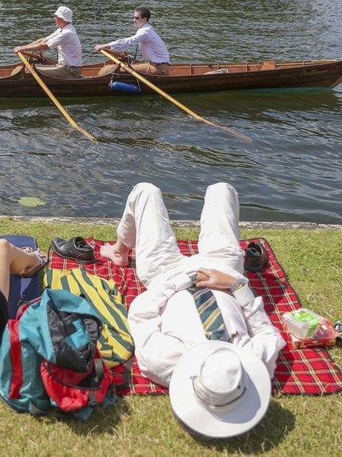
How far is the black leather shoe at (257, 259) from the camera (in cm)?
600.4
